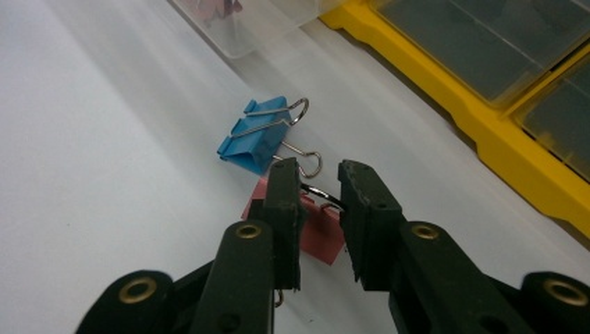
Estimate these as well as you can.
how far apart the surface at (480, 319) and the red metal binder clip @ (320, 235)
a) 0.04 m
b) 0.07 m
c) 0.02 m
b)
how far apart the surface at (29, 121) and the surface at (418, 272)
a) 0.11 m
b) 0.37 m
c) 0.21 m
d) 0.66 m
c)
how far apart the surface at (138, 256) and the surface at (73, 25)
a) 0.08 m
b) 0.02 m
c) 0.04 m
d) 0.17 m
d)
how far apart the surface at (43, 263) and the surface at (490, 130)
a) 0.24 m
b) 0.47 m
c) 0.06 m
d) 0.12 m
a)
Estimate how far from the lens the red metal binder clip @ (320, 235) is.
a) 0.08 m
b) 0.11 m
b)
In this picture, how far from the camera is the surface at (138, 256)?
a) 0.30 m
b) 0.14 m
b)
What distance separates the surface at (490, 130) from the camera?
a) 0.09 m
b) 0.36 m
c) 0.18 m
c)
